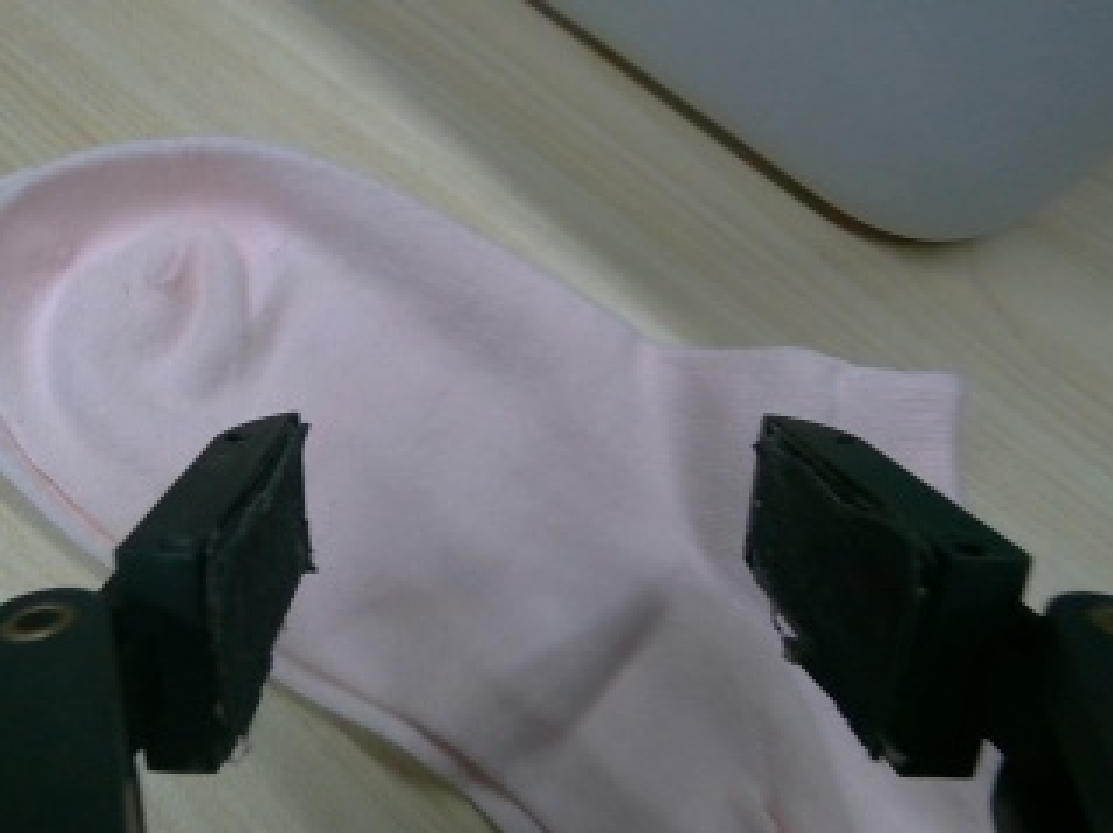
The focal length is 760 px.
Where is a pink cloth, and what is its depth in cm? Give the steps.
Location: (190, 288)
Edge pixels: (394, 738), (551, 281)
Span in the image = sqrt((551 - 394)^2 + (738 - 281)^2) = 483 px
True span ≈ 8.9 cm
Distance = focal length * true span / span in the image = 760 * 8.9 / 483 = 14.0 cm
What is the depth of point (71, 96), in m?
0.17
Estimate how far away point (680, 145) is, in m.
0.17
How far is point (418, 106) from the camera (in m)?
0.17
